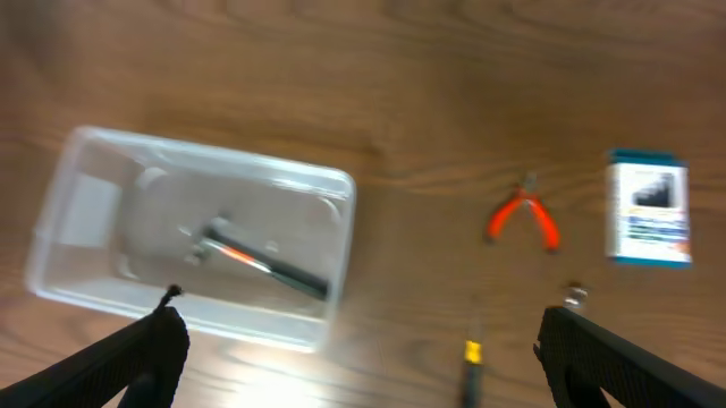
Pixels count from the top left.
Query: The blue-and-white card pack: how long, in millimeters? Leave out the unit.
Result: 142
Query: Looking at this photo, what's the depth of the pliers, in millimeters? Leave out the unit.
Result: 458
